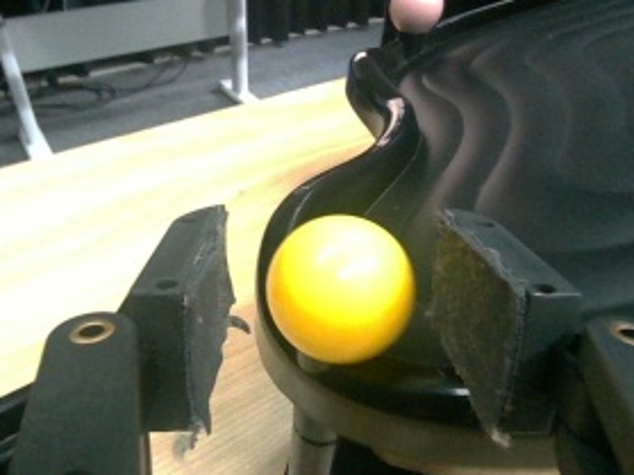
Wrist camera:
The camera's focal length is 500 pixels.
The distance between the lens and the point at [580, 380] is 65 mm.
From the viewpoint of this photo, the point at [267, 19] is 2247 mm away.
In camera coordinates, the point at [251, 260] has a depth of 305 mm.
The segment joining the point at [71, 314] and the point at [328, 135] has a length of 264 mm.
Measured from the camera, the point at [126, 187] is 359 mm away.
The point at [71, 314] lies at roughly 262 mm from the camera.
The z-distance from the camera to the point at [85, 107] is 1756 mm.
